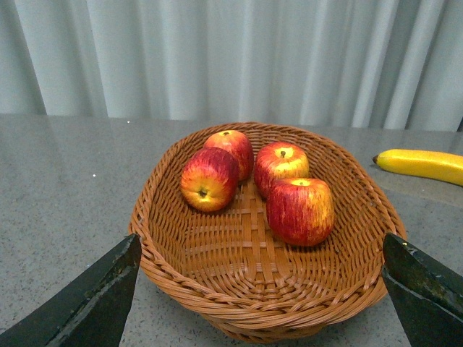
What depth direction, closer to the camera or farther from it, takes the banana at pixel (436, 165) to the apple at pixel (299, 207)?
closer

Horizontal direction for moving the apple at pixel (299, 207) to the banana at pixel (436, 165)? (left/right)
right

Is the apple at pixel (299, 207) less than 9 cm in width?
yes

